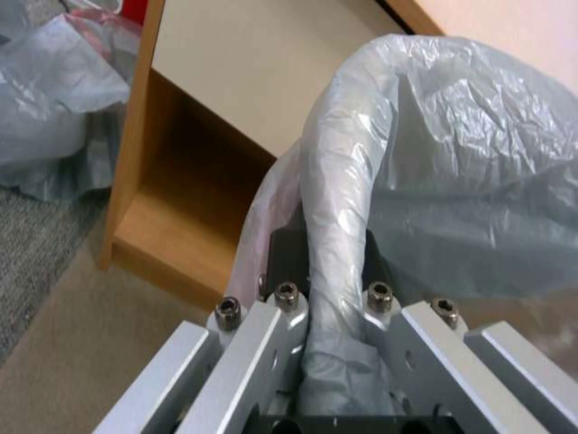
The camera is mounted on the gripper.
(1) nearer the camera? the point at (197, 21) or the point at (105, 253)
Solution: point at (197, 21)
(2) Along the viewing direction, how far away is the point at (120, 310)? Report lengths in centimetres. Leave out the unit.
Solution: 41.5
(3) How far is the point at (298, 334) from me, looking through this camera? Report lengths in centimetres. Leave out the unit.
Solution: 9.5
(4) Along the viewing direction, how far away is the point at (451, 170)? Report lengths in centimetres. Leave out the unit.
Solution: 13.5
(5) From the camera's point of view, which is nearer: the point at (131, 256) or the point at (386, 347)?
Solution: point at (386, 347)
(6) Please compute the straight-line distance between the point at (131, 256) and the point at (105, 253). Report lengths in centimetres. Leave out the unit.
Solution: 3.4
